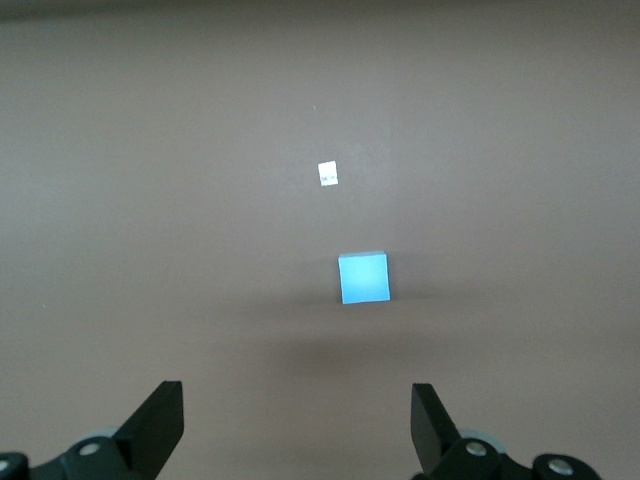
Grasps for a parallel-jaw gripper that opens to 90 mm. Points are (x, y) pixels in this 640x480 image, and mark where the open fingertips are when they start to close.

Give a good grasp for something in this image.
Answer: [[334, 279], [394, 274]]

